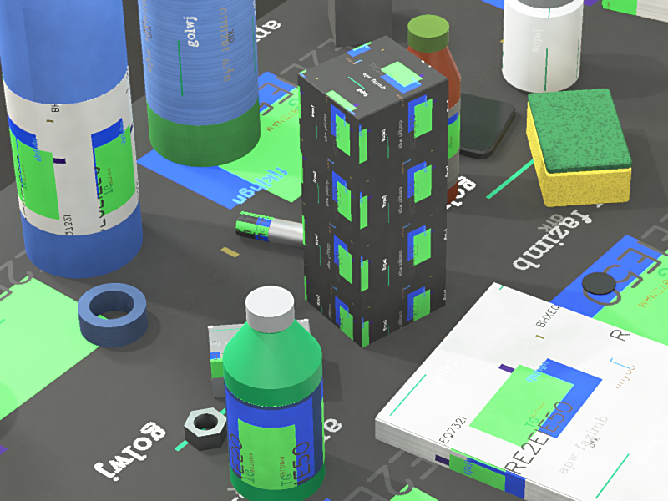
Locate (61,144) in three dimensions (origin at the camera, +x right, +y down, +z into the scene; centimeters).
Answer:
(-19.1, -7.4, 162.0)

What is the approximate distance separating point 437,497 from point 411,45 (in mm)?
352

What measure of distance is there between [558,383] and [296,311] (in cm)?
20.7

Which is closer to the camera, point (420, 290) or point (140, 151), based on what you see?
point (420, 290)

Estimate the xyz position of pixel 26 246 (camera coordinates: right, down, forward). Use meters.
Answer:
(-0.227, -0.003, 1.712)

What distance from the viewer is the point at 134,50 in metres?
3.341

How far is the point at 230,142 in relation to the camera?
1.792 meters

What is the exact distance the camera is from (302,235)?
1.706 m

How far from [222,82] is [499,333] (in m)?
0.308

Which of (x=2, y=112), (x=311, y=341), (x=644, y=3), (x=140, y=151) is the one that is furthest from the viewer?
(x=2, y=112)

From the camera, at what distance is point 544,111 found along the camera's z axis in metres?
1.784

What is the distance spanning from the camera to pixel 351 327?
64.13 inches

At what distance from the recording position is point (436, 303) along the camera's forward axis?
165.6 cm

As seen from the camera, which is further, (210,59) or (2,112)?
(2,112)

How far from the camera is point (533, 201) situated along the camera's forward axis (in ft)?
5.768

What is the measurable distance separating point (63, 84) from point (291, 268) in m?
0.229

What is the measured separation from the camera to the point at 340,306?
163.0cm
